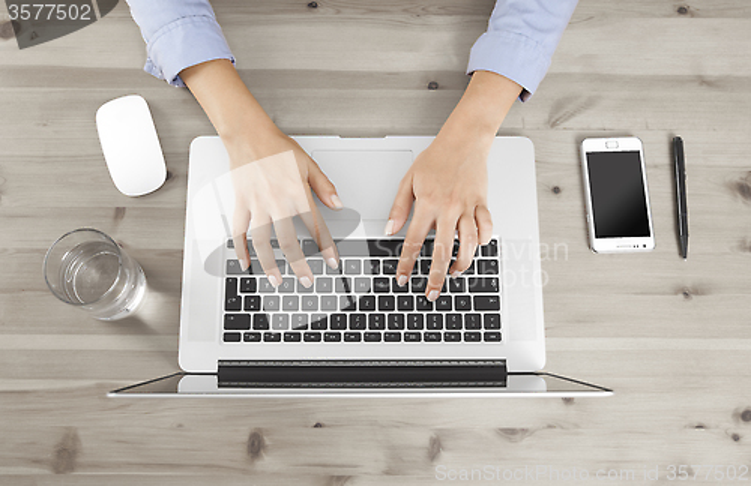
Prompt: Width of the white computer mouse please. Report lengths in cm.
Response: 6.1 centimetres

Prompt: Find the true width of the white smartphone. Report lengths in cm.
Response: 6.6 centimetres

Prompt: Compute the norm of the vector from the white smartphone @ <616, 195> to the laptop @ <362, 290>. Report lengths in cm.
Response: 29.0 centimetres

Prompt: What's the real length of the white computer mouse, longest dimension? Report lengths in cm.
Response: 10.6 centimetres

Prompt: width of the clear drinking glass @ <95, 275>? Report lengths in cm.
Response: 7.6 centimetres

